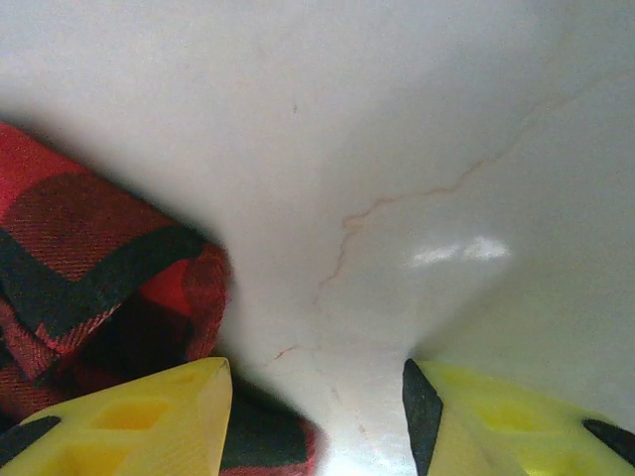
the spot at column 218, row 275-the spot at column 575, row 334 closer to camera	The spot at column 575, row 334.
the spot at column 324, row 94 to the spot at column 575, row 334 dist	5.7 cm.
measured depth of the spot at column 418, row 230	6.8 cm.
